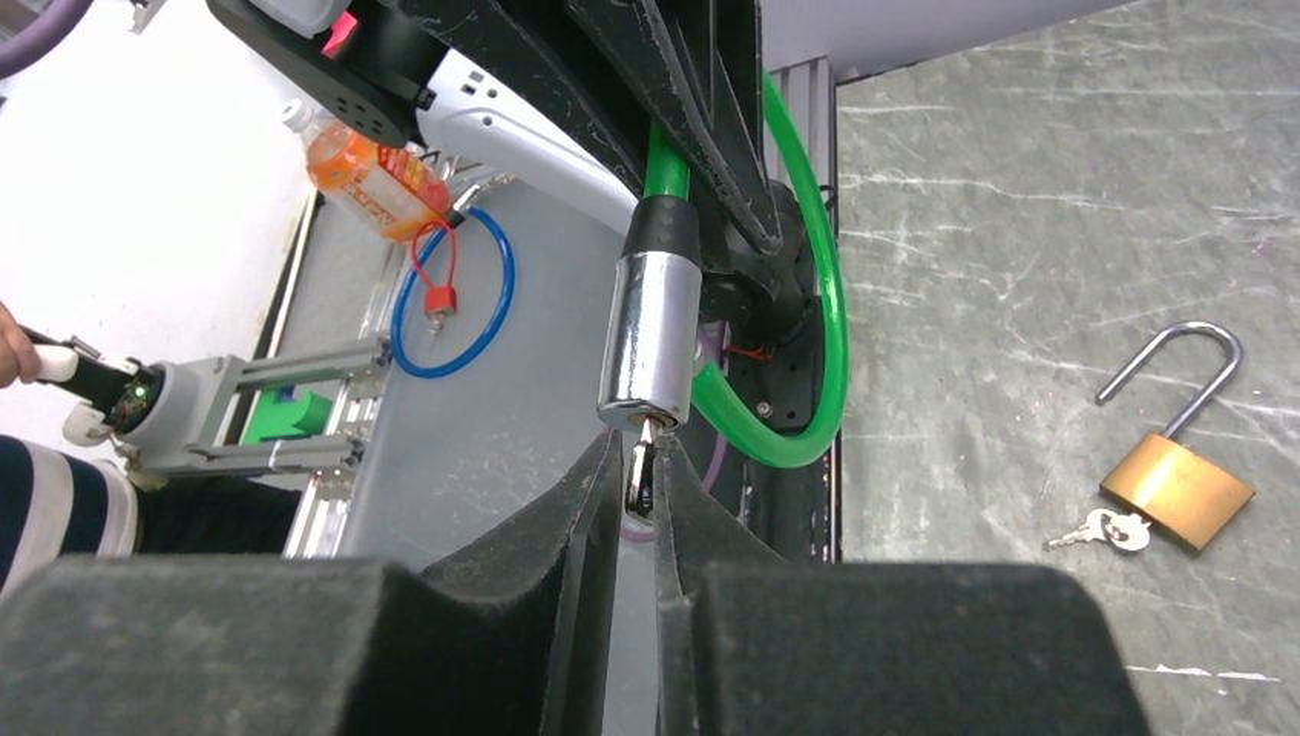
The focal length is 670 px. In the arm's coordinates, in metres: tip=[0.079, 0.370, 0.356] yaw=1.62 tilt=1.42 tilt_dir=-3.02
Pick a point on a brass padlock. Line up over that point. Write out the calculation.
Brass padlock: at (1167, 482)
Going straight down, the gripper lands at: (899, 644)
Error right in the image: about 0.164 m
Error up in the image: about 0.073 m
Image right, in the arm's axes = (cos(yaw), sin(yaw)) = (cos(1.62), sin(1.62)) = (-0.049, 0.999)
Image up, in the arm's axes = (-sin(yaw), cos(yaw)) = (-0.999, -0.049)
Move = error right * image right + error up * image up = 0.164 * (-0.049, 0.999) + 0.073 * (-0.999, -0.049) = (-0.081, 0.160) m
New position = tip + move = (0.079, 0.370) + (-0.081, 0.160) = (-0.002, 0.530) m
Length of the move = sqrt((-0.081)^2 + 0.160^2) = 0.179 m
Lined up before moving (within 0.02 m)? 0.179 >= 0.02, so no
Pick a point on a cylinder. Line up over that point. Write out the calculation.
Cylinder: at (647, 371)
Going straight down, the gripper lands at: (899, 644)
Error right in the image: about 0.007 m (measured parallel to the ground, though from here the point appears left of the landing spot)
Error up in the image: about 0.015 m
Image right, in the arm's axes = (cos(yaw), sin(yaw)) = (cos(1.62), sin(1.62)) = (-0.049, 0.999)
Image up, in the arm's axes = (-sin(yaw), cos(yaw)) = (-0.999, -0.049)
Move = error right * image right + error up * image up = 0.007 * (-0.049, 0.999) + 0.015 * (-0.999, -0.049) = (-0.015, 0.006) m
New position = tip + move = (0.079, 0.370) + (-0.015, 0.006) = (0.064, 0.376) m
Length of the move = sqrt((-0.015)^2 + 0.006^2) = 0.016 m
Lined up before moving (within 0.02 m)? 0.016 < 0.02, so yes
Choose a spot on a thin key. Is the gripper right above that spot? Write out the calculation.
Thin key: at (1090, 532)
Going straight down, the gripper lands at: (899, 644)
Error right in the image: about 0.121 m
Error up in the image: about 0.054 m
Image right, in the arm's axes = (cos(yaw), sin(yaw)) = (cos(1.62), sin(1.62)) = (-0.049, 0.999)
Image up, in the arm's axes = (-sin(yaw), cos(yaw)) = (-0.999, -0.049)
Move = error right * image right + error up * image up = 0.121 * (-0.049, 0.999) + 0.054 * (-0.999, -0.049) = (-0.060, 0.118) m
New position = tip + move = (0.079, 0.370) + (-0.060, 0.118) = (0.019, 0.488) m
Length of the move = sqrt((-0.060)^2 + 0.118^2) = 0.132 m
Lined up (within 0.02 m)? 0.132 >= 0.02, so no
